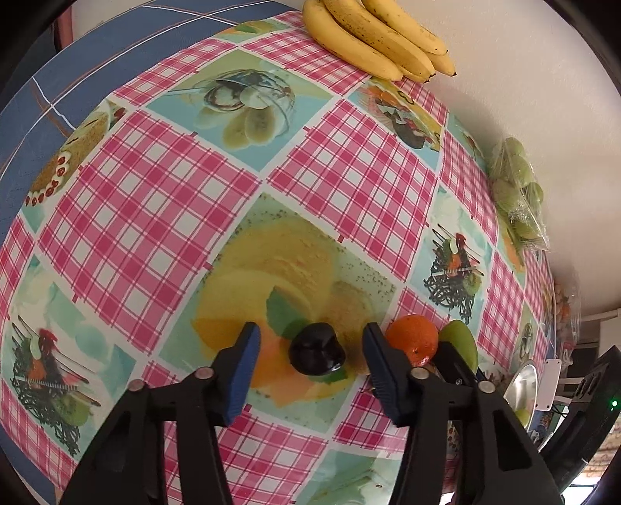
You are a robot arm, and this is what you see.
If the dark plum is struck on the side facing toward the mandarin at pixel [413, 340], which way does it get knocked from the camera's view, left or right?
Left.
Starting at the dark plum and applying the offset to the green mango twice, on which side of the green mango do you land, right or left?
Right.
